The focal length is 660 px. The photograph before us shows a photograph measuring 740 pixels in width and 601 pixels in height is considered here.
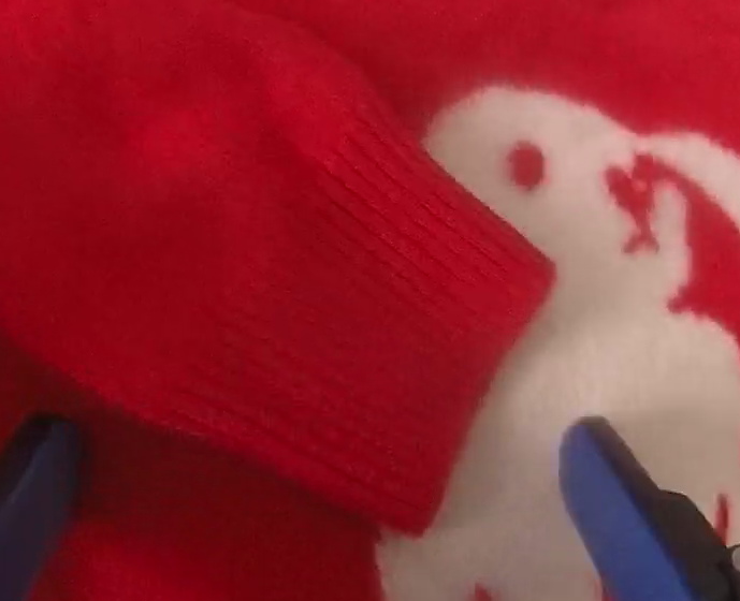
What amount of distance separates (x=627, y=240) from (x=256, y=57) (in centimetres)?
9.9

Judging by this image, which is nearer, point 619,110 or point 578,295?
point 578,295

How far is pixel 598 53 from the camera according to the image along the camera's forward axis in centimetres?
17.0

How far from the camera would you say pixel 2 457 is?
0.279 ft

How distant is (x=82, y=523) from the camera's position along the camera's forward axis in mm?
99

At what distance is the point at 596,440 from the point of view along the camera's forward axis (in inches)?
4.29

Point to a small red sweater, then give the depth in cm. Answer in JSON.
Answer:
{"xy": [220, 48], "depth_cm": 12.0}

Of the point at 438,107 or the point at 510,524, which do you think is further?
the point at 438,107

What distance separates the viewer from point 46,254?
103 mm

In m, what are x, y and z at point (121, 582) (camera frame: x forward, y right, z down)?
(0.099, -0.040, 0.048)

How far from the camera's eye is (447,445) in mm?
124

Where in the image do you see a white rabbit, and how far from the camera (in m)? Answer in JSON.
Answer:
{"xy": [607, 349], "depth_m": 0.145}

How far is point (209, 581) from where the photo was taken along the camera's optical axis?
0.104 m

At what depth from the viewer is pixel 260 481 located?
0.112 meters

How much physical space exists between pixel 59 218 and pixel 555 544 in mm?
115

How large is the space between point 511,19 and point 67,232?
123 millimetres

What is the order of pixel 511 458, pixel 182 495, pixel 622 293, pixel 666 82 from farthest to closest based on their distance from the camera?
pixel 666 82, pixel 622 293, pixel 511 458, pixel 182 495

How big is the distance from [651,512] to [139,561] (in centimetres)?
8.1

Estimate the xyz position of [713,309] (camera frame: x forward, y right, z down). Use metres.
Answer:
(0.160, 0.092, 0.004)
